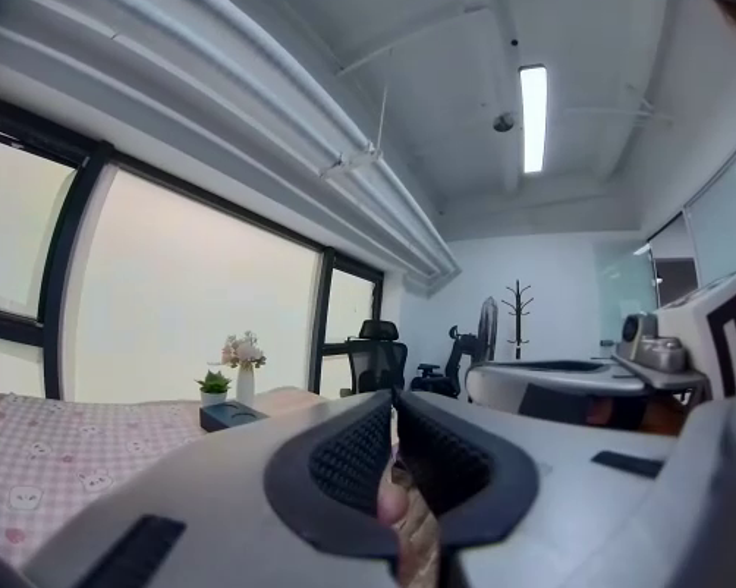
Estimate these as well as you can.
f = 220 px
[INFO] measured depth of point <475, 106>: 1679 millimeters
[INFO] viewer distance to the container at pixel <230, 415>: 639 millimeters
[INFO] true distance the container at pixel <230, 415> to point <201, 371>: 748 millimeters
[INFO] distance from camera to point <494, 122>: 1508 millimeters
